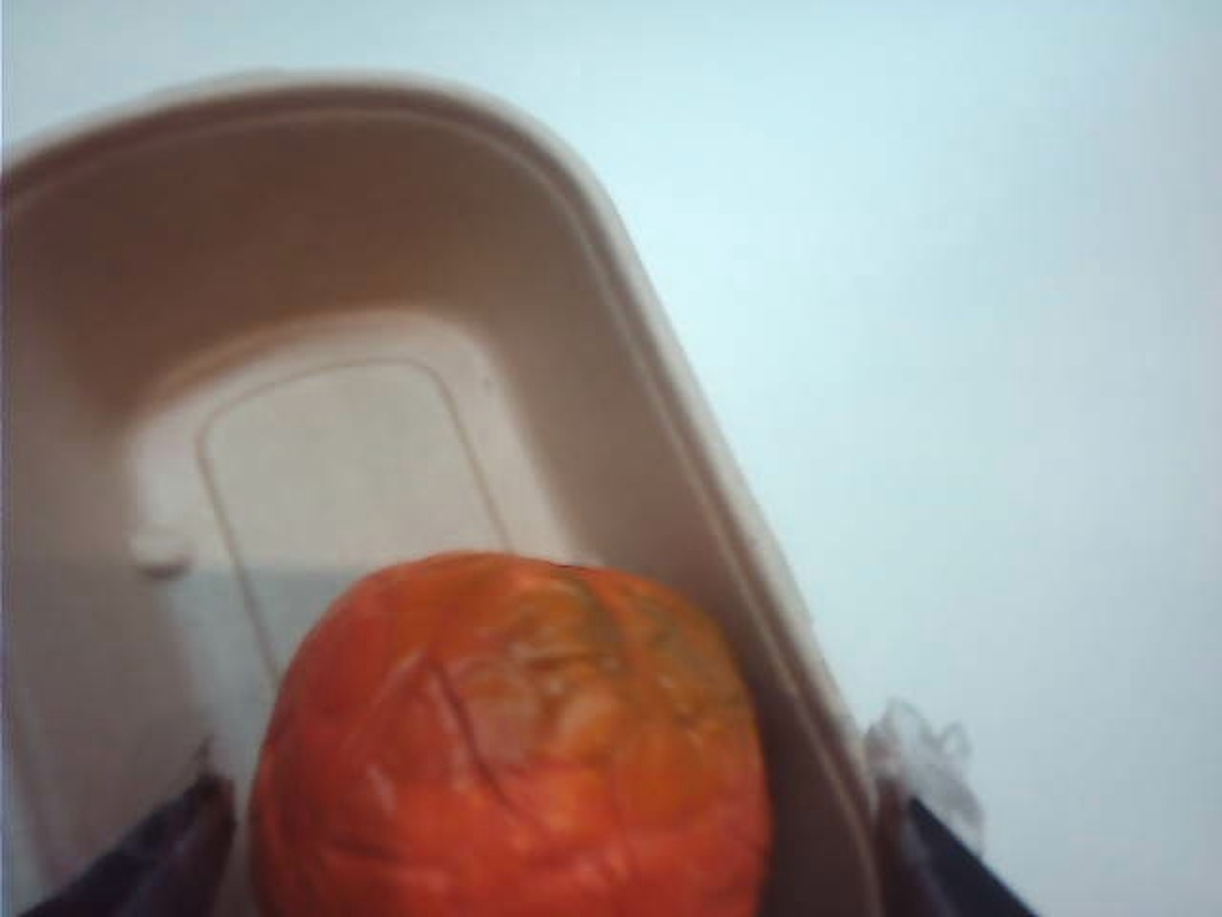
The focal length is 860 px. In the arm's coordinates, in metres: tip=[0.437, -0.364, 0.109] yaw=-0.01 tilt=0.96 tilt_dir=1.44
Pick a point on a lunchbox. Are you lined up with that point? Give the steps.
Lunchbox: at (707, 478)
Spot straight below the gripper: (542, 808)
Offset right in the picture ≈ 0.026 m
Offset up in the picture ≈ 0.053 m
Picture right, in the arm's axes = (cos(yaw), sin(yaw)) = (cos(-0.01), sin(-0.01)) = (1.000, -0.010)
Picture up, in the arm's axes = (-sin(yaw), cos(yaw)) = (0.010, 1.000)
Move = offset right * picture right + offset up * picture up = 0.026 * (1.000, -0.010) + 0.053 * (0.010, 1.000) = (0.027, 0.053) m
New position = tip + move = (0.437, -0.364) + (0.027, 0.053) = (0.464, -0.311) m
Distance to move = sqrt(0.027^2 + 0.053^2) = 0.059 m
Lined up (within 0.02 m)? 0.059 >= 0.02, so no
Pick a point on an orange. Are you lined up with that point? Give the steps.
Orange: at (510, 736)
Spot straight below the gripper: (542, 808)
Offset right in the picture ≈ -0.004 m
Offset up in the picture ≈ 0.007 m
Picture right, in the arm's axes = (cos(yaw), sin(yaw)) = (cos(-0.01), sin(-0.01)) = (1.000, -0.010)
Picture up, in the arm's axes = (-sin(yaw), cos(yaw)) = (0.010, 1.000)
Move = offset right * picture right + offset up * picture up = -0.004 * (1.000, -0.010) + 0.007 * (0.010, 1.000) = (-0.004, 0.007) m
New position = tip + move = (0.437, -0.364) + (-0.004, 0.007) = (0.433, -0.357) m
Distance to move = sqrt((-0.004)^2 + 0.007^2) = 0.008 m
Lined up (within 0.02 m)? 0.008 < 0.02, so yes
